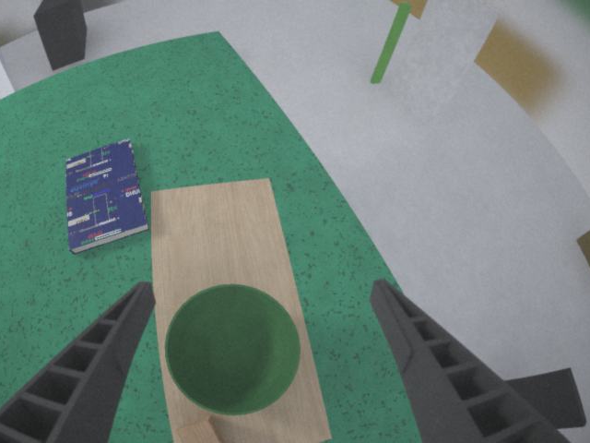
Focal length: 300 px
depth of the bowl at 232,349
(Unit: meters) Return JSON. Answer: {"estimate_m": 0.360}
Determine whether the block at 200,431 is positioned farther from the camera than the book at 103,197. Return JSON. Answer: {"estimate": false}
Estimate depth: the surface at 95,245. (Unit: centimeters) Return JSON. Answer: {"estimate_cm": 38.8}
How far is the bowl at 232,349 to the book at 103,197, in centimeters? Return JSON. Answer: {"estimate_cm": 31.2}
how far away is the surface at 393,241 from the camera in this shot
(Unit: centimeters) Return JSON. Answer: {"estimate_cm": 162.6}
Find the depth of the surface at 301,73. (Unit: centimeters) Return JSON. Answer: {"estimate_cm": 229.8}
